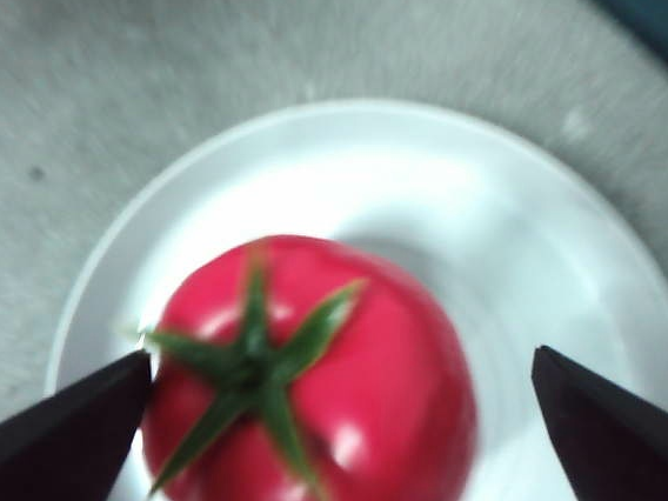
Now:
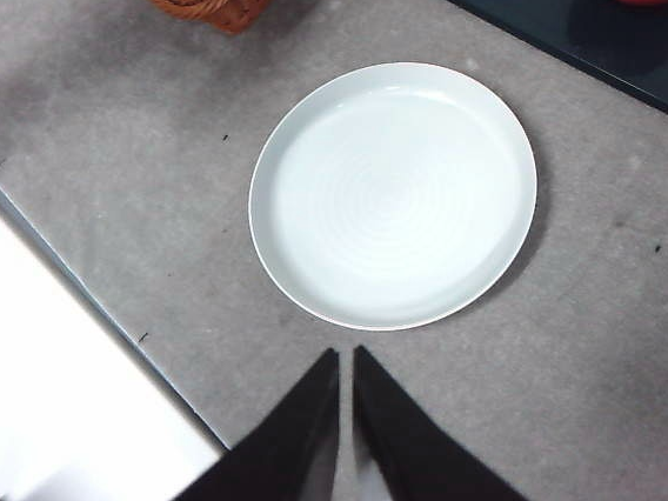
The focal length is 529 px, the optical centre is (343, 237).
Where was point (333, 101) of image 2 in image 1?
[268, 154]
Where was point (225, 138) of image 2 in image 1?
[39, 175]
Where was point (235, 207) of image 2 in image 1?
[42, 342]
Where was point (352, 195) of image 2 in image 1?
hidden
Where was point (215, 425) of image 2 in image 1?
out of view
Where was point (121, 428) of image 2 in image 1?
out of view
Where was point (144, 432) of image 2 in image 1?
out of view
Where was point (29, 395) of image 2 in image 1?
out of view
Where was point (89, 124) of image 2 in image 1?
out of view
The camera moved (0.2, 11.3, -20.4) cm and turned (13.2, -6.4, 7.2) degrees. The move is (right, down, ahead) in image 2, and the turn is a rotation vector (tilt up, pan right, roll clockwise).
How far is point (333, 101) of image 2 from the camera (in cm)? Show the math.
Same point in image 1: (268, 154)
Lens distortion: small
Corrected for the turn = (268, 154) rotated by (-13.2, 6.4, -7.2) degrees = (326, 283)
Parallax in y = 283 - 101 = 182 px
Pixels from centre = 283 - 237 = 46 px
Depth = (focal length * move down - pixels from centre * move ahead) / parallax = (529 * 11.3 - 46 * (-20.4)) / 182 = (5977.7 - (-938.4)) / 182 = 6916.1 / 182 = 38.0 cm
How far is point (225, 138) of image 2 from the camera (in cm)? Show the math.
Same point in image 1: (39, 175)
Lens distortion: small
Corrected for the turn = (39, 175) rotated by (-13.2, 6.4, -7.2) degrees = (114, 331)
Parallax in y = 331 - 138 = 193 px
Pixels from centre = 331 - 237 = 94 px
Depth = (focal length * move down - pixels from centre * move ahead) / parallax = (529 * 11.3 - 94 * (-20.4)) / 193 = (5977.7 - (-1917.6)) / 193 = 7895.3 / 193 = 40.9 cm
